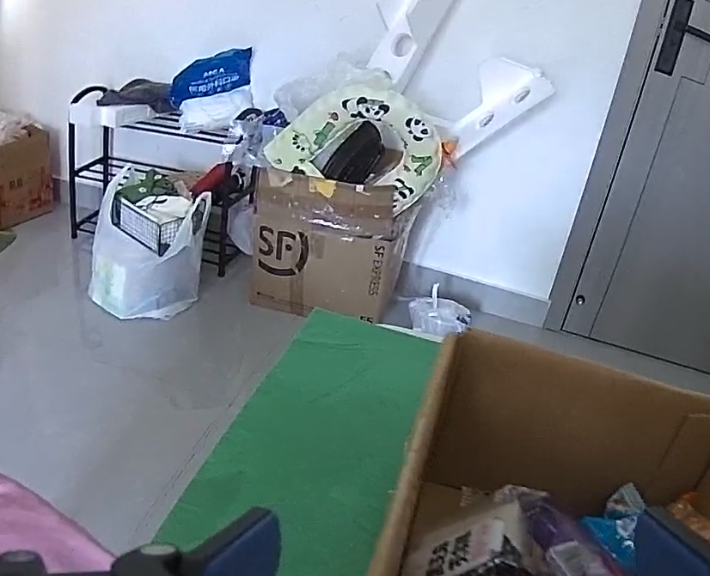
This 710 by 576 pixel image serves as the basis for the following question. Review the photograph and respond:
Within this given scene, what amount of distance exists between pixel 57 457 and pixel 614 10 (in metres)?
1.73

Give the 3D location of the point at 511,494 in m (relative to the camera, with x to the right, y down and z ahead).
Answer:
(0.064, 0.085, 0.250)

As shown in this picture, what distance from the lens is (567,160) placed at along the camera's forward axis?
1699 mm

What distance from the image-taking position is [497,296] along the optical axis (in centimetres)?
194.2

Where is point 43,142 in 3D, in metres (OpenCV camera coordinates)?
(-1.147, -0.549, 2.108)

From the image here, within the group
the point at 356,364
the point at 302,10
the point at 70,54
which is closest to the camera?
the point at 356,364

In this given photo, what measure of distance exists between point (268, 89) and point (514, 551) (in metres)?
1.83

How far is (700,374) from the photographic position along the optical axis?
6.010 feet

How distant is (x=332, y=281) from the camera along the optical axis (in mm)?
1717

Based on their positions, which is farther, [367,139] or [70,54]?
[70,54]

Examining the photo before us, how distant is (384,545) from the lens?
17.9 centimetres

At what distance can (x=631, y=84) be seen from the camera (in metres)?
1.56

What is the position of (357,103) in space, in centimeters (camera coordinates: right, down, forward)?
(-0.4, -42.8, 144.6)

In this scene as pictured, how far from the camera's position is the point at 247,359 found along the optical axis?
1613 millimetres

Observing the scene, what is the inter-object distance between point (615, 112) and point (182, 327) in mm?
1303

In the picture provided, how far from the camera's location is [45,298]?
5.735ft

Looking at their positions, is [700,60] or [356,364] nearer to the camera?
[356,364]

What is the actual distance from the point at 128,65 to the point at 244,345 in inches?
41.69

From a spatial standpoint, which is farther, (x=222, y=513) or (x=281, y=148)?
(x=281, y=148)

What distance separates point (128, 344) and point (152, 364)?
0.11 meters

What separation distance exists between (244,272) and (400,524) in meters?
1.82

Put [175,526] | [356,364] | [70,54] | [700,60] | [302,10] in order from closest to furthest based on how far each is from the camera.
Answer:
1. [175,526]
2. [356,364]
3. [700,60]
4. [302,10]
5. [70,54]

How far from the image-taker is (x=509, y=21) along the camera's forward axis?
62.44 inches
